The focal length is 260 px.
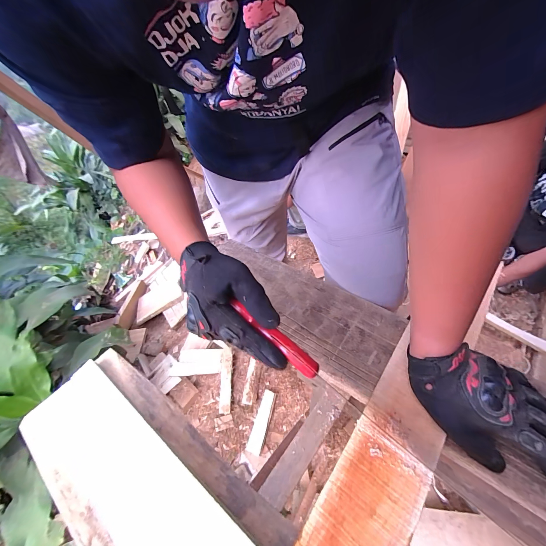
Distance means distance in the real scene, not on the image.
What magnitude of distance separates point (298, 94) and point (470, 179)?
0.196 meters

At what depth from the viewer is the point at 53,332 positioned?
3.038ft

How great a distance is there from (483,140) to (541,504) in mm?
379

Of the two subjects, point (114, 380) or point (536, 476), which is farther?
point (114, 380)

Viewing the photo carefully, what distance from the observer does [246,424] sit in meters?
0.955

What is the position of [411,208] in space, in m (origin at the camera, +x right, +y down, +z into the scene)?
(0.142, -0.066, 0.263)

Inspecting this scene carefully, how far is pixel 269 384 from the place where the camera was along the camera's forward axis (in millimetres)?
1000

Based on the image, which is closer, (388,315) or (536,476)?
(536,476)

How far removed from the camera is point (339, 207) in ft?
1.470

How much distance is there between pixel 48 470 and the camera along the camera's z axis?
0.352 meters

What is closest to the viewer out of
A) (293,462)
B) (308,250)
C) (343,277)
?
(293,462)

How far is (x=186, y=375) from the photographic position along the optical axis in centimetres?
106.6

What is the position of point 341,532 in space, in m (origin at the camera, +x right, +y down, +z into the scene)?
(0.068, 0.260, 0.256)

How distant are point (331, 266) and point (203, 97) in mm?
339

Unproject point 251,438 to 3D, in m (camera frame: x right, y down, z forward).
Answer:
(-0.077, 0.596, 0.924)

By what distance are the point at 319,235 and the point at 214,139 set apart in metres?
0.274

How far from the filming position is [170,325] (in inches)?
50.40

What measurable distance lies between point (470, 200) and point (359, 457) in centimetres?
29.0

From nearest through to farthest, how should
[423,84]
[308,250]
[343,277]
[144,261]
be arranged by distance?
1. [423,84]
2. [343,277]
3. [308,250]
4. [144,261]

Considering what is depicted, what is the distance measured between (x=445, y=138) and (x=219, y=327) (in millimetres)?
263

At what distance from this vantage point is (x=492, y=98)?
0.179 metres

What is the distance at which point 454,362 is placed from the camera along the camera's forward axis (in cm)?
30.2

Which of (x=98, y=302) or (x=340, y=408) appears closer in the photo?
(x=340, y=408)
